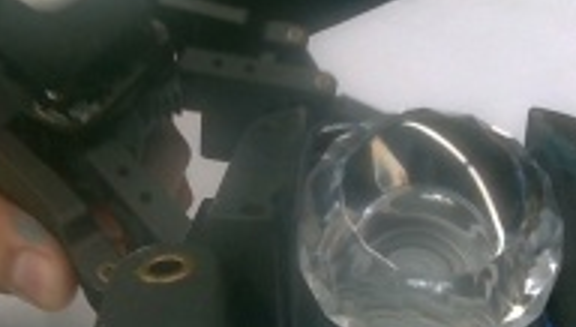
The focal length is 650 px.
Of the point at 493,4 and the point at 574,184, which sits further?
the point at 493,4

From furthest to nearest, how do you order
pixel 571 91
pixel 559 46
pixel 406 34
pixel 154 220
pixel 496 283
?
pixel 406 34 → pixel 559 46 → pixel 571 91 → pixel 154 220 → pixel 496 283

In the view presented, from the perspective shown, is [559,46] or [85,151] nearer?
[85,151]

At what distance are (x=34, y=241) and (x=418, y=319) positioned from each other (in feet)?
0.455

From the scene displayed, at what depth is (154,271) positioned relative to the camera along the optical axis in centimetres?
7.5

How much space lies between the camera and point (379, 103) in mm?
428

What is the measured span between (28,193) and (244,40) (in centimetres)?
8.2

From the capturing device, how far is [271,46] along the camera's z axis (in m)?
0.218

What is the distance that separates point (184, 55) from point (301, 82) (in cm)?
3.8

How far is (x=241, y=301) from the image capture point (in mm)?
79

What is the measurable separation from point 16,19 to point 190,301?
0.397ft

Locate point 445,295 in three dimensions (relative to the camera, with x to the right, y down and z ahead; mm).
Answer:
(20, 16, 79)

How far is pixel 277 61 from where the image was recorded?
220 mm

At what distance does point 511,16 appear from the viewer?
1.587 ft

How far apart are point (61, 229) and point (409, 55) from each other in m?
0.351

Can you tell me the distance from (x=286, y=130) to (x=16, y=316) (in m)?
0.297

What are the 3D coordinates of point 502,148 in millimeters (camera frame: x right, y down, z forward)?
(29, -2, 84)

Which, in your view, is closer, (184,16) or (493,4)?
(184,16)

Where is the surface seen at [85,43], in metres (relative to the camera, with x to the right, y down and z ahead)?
(-0.053, -0.032, 0.181)

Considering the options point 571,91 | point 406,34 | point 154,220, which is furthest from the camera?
point 406,34

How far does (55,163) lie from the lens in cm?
18.3

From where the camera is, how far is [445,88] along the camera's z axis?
16.76 inches

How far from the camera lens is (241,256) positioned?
0.078m
